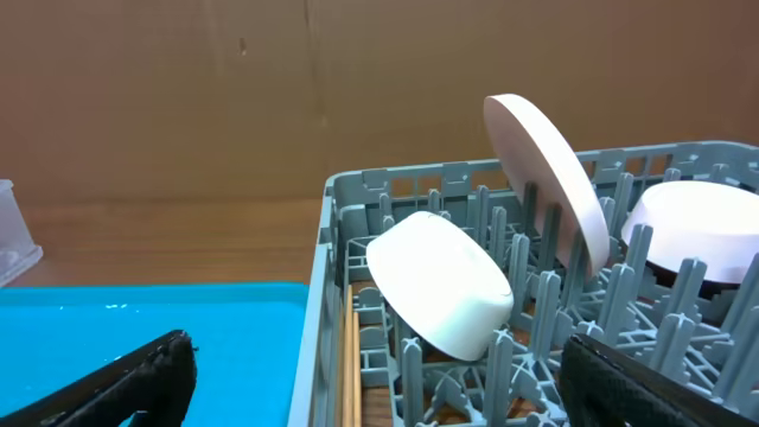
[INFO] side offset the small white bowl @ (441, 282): right by 4.0 cm
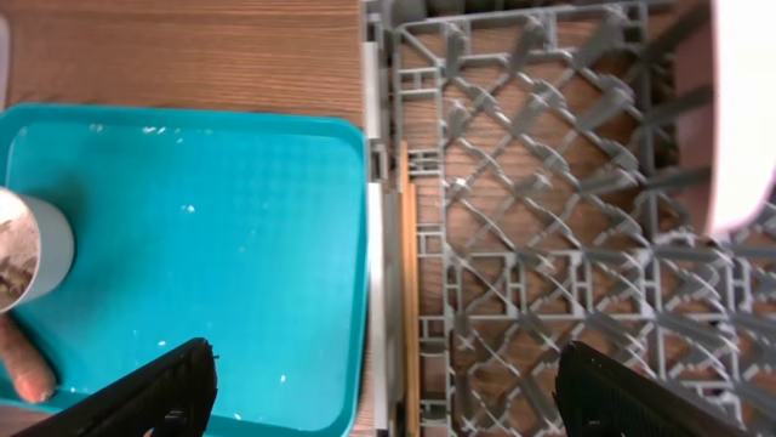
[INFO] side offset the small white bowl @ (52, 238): left by 31.8 cm
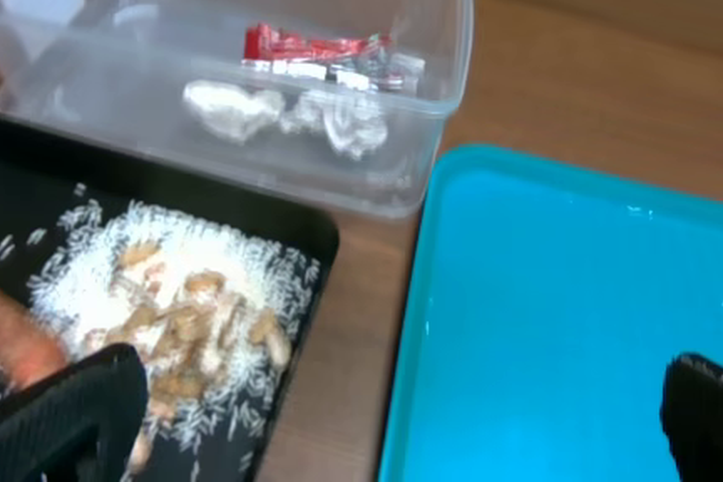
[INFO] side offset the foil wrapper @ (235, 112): left by 12.0 cm
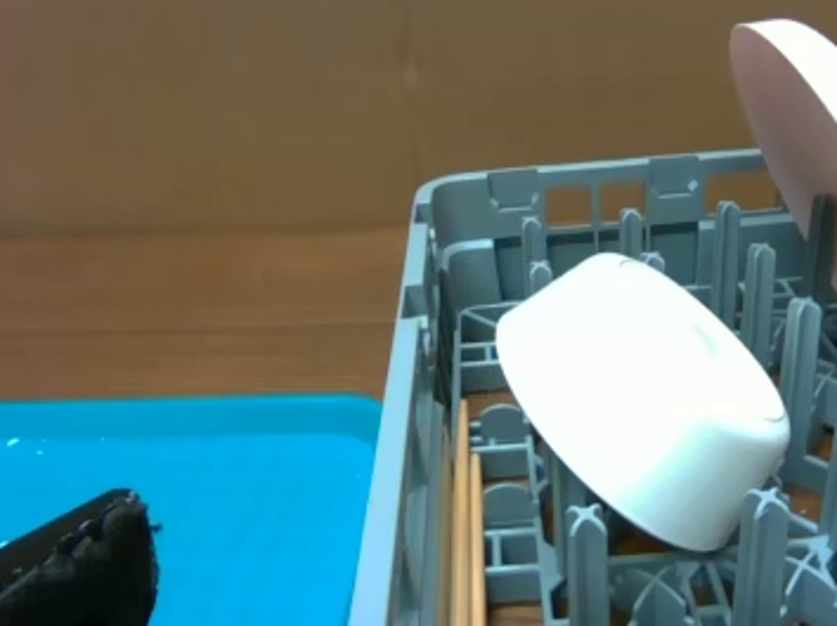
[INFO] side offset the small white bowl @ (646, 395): right by 4.0 cm
